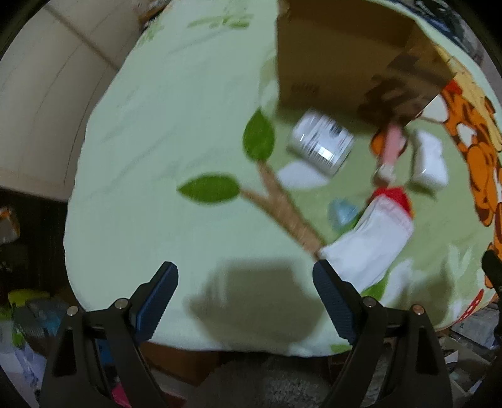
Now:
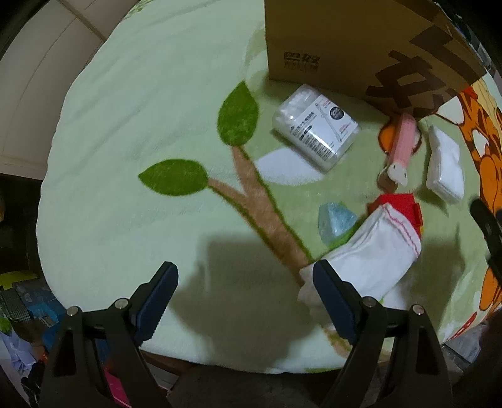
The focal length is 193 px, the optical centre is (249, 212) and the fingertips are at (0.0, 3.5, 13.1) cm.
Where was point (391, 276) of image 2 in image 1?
[391, 251]
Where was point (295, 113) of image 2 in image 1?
[305, 133]
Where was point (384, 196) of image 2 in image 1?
[378, 190]
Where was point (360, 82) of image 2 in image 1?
[352, 101]
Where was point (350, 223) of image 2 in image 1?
[353, 214]
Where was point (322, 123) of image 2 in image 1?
[325, 139]
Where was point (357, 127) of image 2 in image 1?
[352, 139]
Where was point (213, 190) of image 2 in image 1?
[245, 198]
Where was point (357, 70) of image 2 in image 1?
[349, 95]
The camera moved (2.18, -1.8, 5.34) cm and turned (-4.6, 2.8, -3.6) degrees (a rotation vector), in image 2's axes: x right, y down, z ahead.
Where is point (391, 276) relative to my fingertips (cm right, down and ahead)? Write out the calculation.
Same point in image 1: (391, 251)
Lens distortion: too large to triangulate
Depth ≈ 13.8 cm
Right of the camera ≈ 13.5 cm
Down from the camera ≈ 6.0 cm
From the fingertips = (right, down, depth) − fingertips = (13.5, 6.0, 13.8) − (0.0, 3.5, 13.1) = (13.5, 2.5, 0.7) cm
Between the fingers? no
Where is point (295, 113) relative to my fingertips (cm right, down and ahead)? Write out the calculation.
Same point in image 1: (305, 133)
Lens distortion: too large to triangulate
Depth ≈ 16.5 cm
Right of the camera ≈ 4.5 cm
Down from the camera ≈ -9.6 cm
From the fingertips = (right, down, depth) − fingertips = (4.5, -9.6, 16.5) − (0.0, 3.5, 13.1) = (4.5, -13.1, 3.4) cm
Between the fingers? no
